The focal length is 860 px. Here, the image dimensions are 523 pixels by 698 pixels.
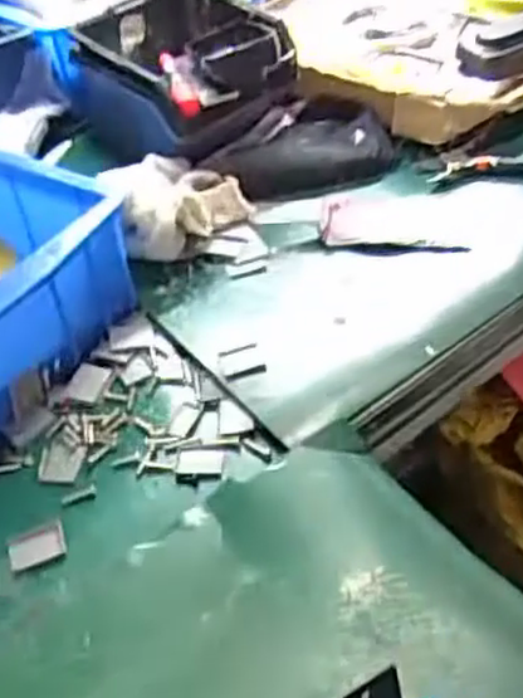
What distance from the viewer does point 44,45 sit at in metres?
0.665

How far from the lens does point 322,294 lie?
20.35 inches

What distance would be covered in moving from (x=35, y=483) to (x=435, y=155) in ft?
1.120

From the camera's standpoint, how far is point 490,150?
1.954 ft

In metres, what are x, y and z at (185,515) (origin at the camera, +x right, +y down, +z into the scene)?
(-0.035, 0.078, 0.426)

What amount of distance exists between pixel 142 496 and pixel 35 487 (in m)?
0.055

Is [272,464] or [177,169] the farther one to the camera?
[177,169]

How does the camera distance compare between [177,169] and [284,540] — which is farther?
[177,169]

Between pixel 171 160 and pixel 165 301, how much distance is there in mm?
119

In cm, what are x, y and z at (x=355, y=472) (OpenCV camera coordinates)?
(4.6, 6.0, 43.0)

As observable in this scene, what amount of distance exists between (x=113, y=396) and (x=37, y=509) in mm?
76

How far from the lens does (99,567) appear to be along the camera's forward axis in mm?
412

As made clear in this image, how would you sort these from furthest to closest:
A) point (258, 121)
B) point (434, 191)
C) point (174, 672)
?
point (258, 121) > point (434, 191) > point (174, 672)

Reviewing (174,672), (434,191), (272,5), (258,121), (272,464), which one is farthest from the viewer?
(272,5)

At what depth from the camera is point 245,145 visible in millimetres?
624

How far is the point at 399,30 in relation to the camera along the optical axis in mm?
709

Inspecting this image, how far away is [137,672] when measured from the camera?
373mm

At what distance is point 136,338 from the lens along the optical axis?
0.514 metres

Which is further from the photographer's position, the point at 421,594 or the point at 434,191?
the point at 434,191

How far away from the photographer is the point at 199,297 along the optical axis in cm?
53.0

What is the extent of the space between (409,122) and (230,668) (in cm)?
38.4

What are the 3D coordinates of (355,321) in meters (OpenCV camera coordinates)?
(0.055, -0.016, 0.501)

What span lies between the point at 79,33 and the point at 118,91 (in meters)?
0.055
